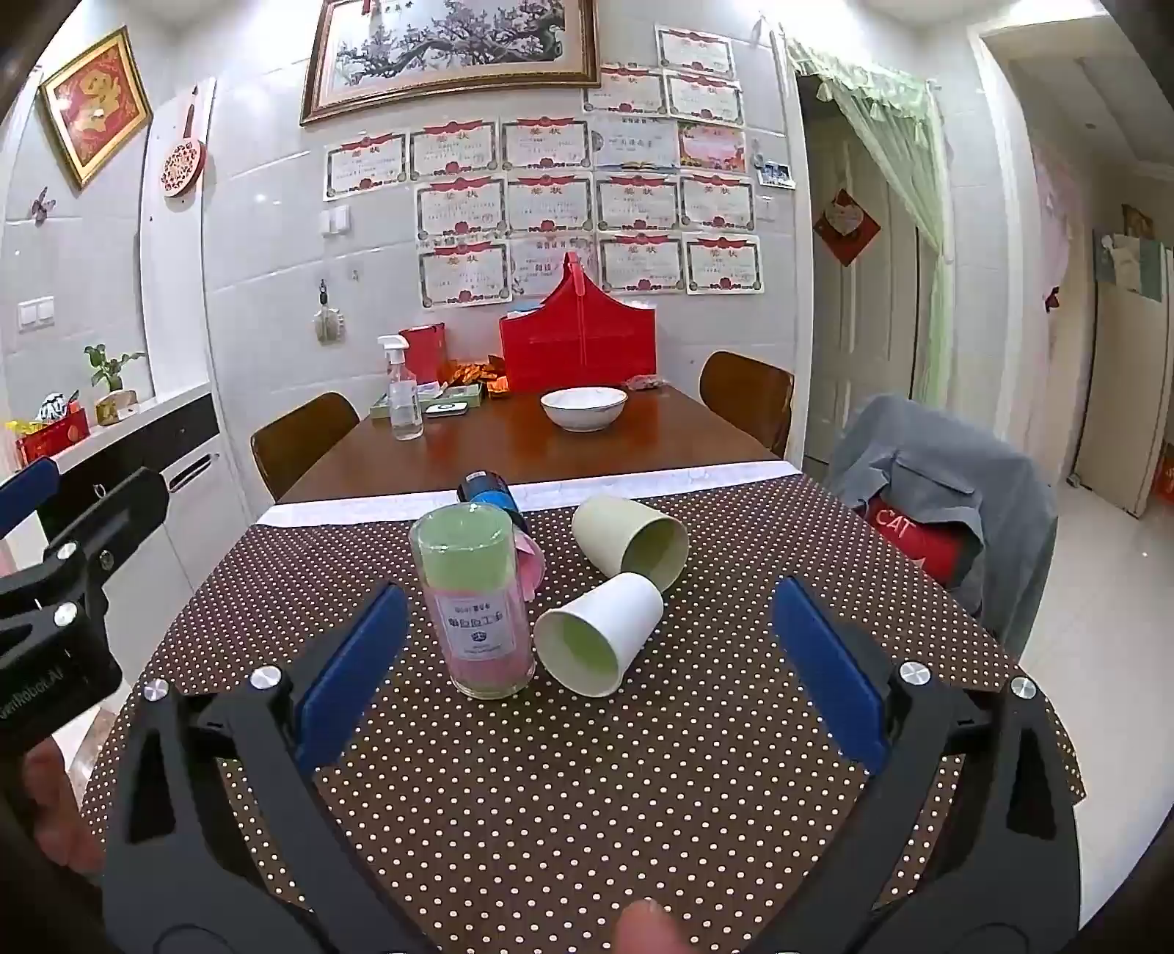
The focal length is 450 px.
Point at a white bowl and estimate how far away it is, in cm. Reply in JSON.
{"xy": [577, 409], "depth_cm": 81.9}
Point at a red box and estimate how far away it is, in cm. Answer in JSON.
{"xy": [585, 339], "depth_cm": 116.2}
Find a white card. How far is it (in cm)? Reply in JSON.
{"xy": [723, 266], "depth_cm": 135.1}
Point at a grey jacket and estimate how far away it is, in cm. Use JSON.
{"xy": [931, 465], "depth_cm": 59.3}
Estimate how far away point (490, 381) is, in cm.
121.5
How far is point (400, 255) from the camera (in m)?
1.185
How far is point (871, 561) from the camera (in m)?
0.405
